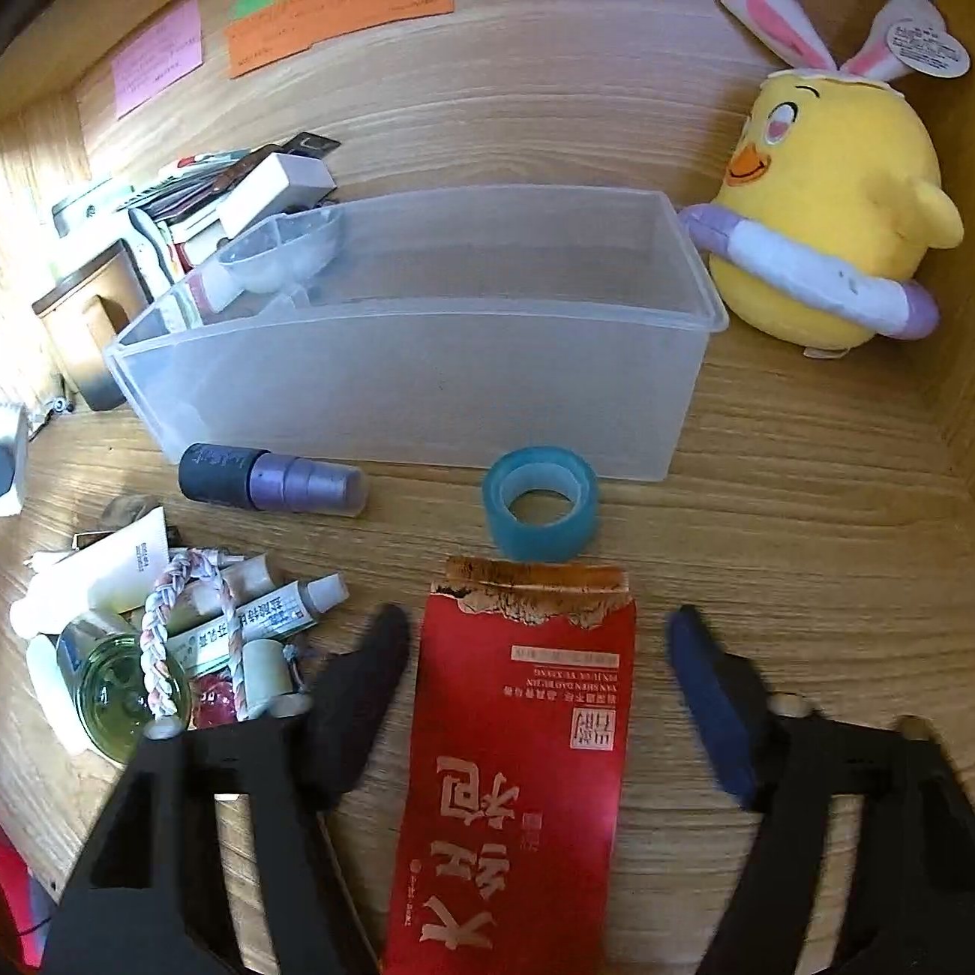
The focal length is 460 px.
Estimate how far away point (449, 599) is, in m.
0.115
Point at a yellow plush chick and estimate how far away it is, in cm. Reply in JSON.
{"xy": [834, 163], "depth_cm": 13.6}
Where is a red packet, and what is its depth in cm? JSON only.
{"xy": [526, 651], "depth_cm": 10.7}
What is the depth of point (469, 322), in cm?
12.5
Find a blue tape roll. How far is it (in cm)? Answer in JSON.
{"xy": [534, 469], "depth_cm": 16.3}
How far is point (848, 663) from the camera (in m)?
0.122
